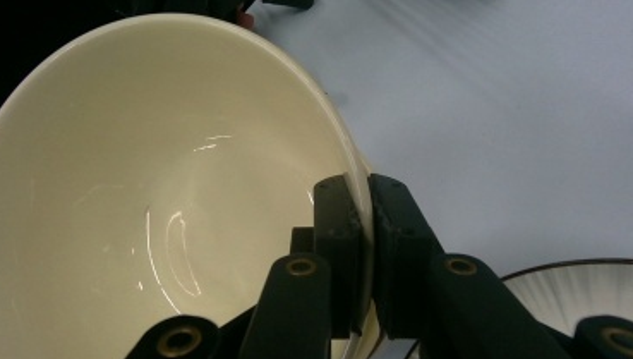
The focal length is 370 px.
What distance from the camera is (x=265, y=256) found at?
6.09 inches

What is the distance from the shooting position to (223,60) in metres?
0.101

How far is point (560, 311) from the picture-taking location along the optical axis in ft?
0.475

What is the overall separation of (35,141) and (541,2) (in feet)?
0.793

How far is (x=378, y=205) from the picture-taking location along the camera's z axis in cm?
8.8

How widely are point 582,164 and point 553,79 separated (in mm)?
47

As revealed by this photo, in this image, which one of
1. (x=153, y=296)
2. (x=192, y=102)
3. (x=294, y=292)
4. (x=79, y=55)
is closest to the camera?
(x=294, y=292)

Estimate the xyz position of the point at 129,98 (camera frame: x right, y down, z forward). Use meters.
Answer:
(-0.059, -0.026, 0.120)

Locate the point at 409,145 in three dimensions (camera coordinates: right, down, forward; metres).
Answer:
(0.056, -0.021, 0.225)

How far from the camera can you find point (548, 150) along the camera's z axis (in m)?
0.182

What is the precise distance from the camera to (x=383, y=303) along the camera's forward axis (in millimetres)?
77

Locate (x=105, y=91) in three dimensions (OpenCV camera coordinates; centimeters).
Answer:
(-6.3, -2.6, 11.3)

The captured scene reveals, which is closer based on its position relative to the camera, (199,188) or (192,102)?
(192,102)

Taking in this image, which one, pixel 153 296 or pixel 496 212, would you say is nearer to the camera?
pixel 153 296

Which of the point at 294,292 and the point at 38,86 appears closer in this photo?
the point at 294,292

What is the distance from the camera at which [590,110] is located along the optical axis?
177 mm

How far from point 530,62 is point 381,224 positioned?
0.558 ft

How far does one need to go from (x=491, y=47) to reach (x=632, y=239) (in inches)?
4.76

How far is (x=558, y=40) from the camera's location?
19.3 cm

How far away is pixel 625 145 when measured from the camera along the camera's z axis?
0.544 ft

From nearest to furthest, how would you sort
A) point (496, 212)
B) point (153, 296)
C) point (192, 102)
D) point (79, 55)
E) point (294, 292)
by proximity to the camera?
point (294, 292)
point (79, 55)
point (192, 102)
point (153, 296)
point (496, 212)

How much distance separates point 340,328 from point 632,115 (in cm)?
17.7

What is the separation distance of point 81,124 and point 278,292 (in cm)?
9.5
